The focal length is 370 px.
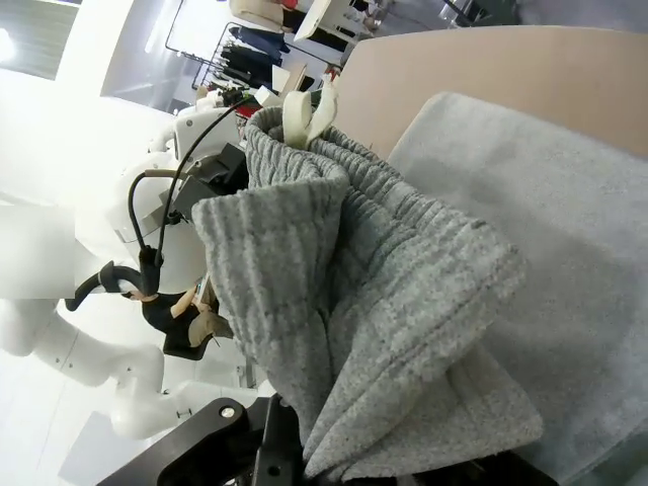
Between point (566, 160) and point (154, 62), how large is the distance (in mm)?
5078

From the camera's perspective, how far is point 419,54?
0.395 meters

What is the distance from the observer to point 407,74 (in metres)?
0.411

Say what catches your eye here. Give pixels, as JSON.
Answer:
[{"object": "pale drawstring", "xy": [304, 114]}]

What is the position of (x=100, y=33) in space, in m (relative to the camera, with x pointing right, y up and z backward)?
(-2.294, 2.244, -2.764)

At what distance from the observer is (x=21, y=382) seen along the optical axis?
1.850m

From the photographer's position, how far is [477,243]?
0.079 metres

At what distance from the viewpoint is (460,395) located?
78mm

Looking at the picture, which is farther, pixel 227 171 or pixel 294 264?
pixel 227 171

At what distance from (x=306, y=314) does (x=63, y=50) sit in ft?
14.162

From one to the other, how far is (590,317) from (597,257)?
0.030 meters

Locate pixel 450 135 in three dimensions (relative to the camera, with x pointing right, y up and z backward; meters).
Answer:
(0.110, 0.103, -0.297)

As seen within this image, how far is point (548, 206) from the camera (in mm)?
187

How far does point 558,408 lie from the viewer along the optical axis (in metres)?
0.144

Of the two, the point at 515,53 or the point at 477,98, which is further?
the point at 477,98

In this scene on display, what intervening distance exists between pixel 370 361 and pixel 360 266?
0.092 feet

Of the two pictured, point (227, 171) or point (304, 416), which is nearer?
point (304, 416)

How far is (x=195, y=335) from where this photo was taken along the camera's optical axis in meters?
2.776
